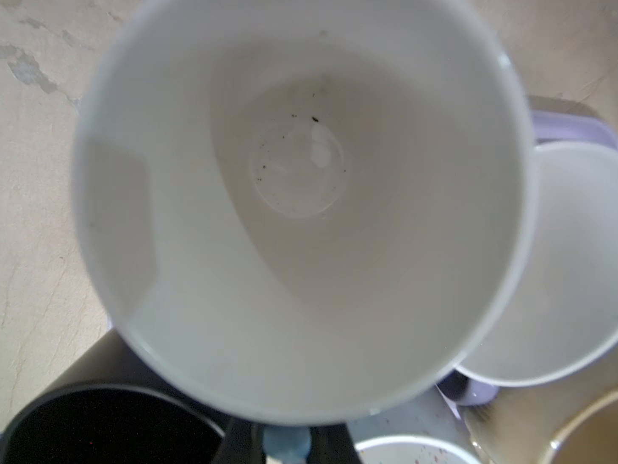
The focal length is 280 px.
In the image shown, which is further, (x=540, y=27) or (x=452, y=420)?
(x=540, y=27)

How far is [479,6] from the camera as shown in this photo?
15.9cm

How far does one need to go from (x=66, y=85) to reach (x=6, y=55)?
0.034 m

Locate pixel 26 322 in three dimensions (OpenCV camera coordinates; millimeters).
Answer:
(-200, 60, 190)

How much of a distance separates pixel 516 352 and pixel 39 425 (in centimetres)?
18.5

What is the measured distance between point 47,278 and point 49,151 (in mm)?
81

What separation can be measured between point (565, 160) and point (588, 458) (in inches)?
6.21

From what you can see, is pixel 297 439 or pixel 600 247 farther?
pixel 600 247

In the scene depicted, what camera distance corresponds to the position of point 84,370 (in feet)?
0.306

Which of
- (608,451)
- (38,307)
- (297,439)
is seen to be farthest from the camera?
(38,307)

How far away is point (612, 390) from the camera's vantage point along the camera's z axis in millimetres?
122

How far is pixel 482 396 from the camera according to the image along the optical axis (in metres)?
0.140

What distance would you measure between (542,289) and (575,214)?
0.033 meters

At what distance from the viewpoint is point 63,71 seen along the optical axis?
5.82 inches

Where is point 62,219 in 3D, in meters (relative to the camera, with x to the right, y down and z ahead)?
(-0.159, -0.007, 0.172)

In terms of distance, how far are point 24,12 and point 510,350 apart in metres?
0.287

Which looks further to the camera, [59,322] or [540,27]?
[59,322]

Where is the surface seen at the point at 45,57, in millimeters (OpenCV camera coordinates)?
(-150, -92, 145)

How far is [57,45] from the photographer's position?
0.473 ft

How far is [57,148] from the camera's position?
0.523ft

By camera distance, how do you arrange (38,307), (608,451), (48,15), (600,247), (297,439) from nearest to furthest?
(297,439) → (600,247) → (48,15) → (608,451) → (38,307)

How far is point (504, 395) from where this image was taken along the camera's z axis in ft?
0.470

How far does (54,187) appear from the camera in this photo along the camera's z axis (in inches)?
6.53
